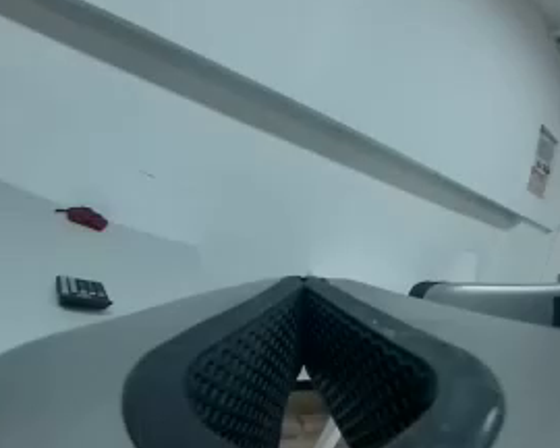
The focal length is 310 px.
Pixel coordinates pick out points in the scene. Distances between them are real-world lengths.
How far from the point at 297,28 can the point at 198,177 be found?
0.62m

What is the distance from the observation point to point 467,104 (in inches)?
49.88

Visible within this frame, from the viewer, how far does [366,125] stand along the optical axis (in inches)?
42.56

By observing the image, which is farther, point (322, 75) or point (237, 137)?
point (237, 137)

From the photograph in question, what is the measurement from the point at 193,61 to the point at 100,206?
588mm

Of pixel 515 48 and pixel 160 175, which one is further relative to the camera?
pixel 515 48

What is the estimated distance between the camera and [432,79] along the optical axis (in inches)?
44.88

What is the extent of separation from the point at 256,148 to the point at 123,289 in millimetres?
633

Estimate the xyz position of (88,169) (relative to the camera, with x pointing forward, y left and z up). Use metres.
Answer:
(0.944, 0.635, 0.152)

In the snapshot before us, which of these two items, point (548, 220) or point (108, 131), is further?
point (548, 220)

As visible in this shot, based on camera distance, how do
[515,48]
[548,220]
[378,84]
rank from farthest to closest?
[548,220] > [515,48] > [378,84]

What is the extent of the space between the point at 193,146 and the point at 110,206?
1.160 ft

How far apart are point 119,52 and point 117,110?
190 mm

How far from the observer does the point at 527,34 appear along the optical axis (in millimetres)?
1331

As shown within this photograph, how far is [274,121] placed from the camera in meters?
1.08

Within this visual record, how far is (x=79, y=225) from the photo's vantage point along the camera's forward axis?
2.977ft

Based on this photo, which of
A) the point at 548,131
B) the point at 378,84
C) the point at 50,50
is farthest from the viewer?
the point at 548,131

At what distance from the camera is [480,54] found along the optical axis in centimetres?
121.4

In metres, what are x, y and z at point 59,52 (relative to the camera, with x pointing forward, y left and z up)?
(0.769, 0.713, 0.492)

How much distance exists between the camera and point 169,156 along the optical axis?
1016 mm

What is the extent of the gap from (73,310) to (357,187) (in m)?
1.08

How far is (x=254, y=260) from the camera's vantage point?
4.159 ft

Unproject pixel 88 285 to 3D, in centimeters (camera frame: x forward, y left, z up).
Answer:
(65.1, 41.3, -15.1)
